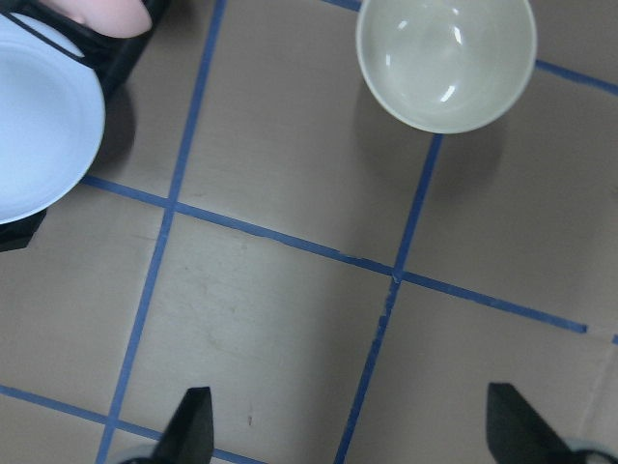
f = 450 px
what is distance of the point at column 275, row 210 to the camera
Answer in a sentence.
It's roughly 44.9 centimeters from the lens.
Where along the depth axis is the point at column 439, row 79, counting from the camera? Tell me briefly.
Somewhere near 42.8 centimeters.
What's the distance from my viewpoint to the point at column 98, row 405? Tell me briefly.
About 46.9 centimeters.
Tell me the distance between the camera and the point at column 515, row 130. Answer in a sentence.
I'd estimate 44.2 centimeters.
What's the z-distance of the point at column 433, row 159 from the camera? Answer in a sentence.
The depth is 44.4 centimeters.
